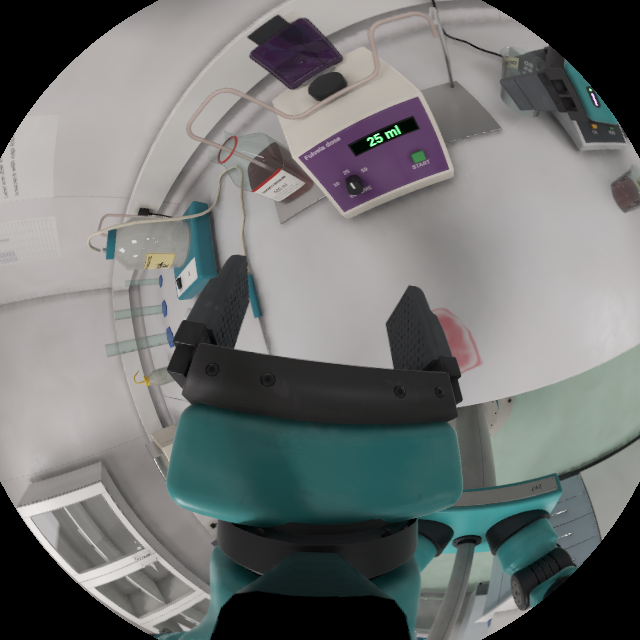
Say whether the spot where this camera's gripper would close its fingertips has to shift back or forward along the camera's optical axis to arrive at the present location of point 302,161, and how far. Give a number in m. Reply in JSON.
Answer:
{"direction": "forward", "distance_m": 0.076}

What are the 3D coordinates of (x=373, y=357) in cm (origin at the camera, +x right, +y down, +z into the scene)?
(8.0, 5.6, 31.5)

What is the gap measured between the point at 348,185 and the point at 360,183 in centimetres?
1.4

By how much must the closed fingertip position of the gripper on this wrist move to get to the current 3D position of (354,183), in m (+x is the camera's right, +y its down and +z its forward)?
(0.036, -0.140, 0.081)

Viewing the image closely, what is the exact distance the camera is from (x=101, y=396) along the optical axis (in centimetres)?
72.4

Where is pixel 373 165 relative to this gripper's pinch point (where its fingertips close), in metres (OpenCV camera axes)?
(0.060, -0.165, 0.074)

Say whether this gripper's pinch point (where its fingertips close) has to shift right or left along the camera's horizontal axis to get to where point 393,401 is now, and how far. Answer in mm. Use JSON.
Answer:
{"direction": "right", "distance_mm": 21}

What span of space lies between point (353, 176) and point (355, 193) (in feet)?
0.07

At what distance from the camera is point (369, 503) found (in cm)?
4.1

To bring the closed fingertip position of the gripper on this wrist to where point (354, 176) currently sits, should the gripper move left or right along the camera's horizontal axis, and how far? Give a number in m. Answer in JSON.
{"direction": "right", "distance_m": 0.038}

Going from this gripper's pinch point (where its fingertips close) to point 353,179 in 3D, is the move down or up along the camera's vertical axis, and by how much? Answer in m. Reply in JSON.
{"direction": "up", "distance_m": 0.147}

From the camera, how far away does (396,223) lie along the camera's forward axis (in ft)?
0.88

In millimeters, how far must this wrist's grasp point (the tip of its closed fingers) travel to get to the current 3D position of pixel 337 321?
211

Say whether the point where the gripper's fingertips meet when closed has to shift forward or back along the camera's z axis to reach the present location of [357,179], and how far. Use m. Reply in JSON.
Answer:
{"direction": "forward", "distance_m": 0.082}

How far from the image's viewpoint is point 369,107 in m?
0.14

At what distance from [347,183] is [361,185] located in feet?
0.05

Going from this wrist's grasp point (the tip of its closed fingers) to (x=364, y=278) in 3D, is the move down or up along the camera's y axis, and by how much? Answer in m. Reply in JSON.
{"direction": "up", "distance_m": 0.044}

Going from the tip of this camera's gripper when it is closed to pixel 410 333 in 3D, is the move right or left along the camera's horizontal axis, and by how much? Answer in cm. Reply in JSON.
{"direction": "right", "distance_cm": 4.7}

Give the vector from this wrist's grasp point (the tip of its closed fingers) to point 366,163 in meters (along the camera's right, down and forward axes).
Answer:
(0.051, -0.167, 0.072)

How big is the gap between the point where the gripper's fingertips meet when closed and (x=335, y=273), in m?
0.21
